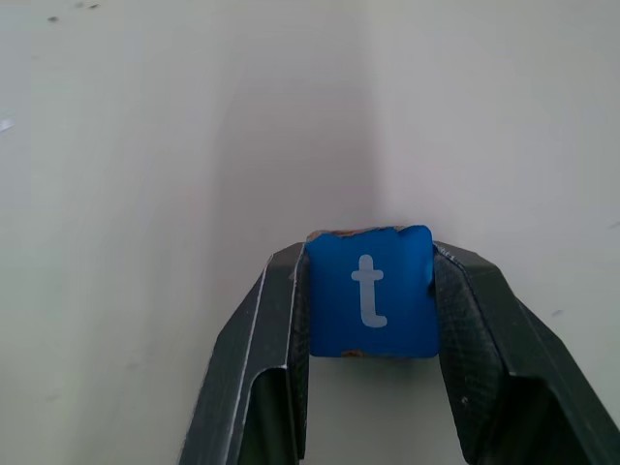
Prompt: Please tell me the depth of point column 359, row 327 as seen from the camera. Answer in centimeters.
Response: 9.2

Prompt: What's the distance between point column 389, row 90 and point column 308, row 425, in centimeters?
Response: 10.1

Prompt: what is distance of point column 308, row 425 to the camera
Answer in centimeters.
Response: 8.8

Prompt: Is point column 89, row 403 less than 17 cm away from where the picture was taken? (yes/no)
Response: yes

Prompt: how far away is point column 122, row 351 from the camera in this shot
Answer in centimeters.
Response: 10.9

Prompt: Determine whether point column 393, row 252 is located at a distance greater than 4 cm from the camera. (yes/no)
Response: yes

